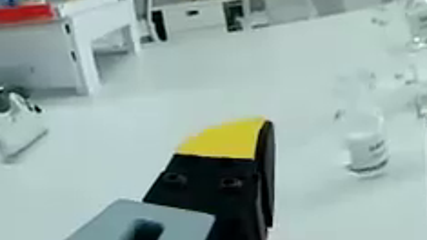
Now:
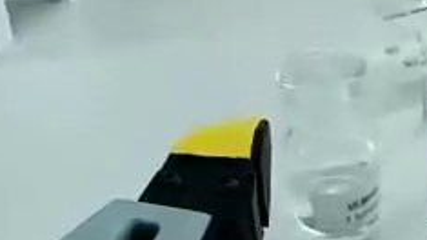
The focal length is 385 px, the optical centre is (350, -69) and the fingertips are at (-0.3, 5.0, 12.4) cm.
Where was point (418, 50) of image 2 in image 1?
[412, 76]
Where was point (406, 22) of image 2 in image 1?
[410, 59]
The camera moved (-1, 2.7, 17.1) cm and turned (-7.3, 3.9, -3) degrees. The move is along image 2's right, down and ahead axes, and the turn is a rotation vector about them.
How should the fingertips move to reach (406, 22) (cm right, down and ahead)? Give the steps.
Match in image 1: (410, 59)
Lens distortion: small
With the camera's turn undone = (410, 59) rotated by (7.3, -3.9, 3) degrees = (377, 8)
Disparity in x = 377 - 406 = -29 px
Pixels from centre = 377 - 350 = 27 px
Depth = (focal length · move right - pixels from centre · move ahead) / disparity = (385 · (-1) - 27 · 17.1) / (-29) = (-385 - 461.7) / (-29) = -846.7 / (-29) = 29.2 cm
Right of the camera ≈ 4.3 cm
Down from the camera ≈ 7.1 cm
Offset = (right, down, depth) - fingertips = (4.3, 7.1, 29.2) - (-0.3, 5.0, 12.4) = (4.6, 2.1, 16.8) cm
Is that point where the fingertips would close? no
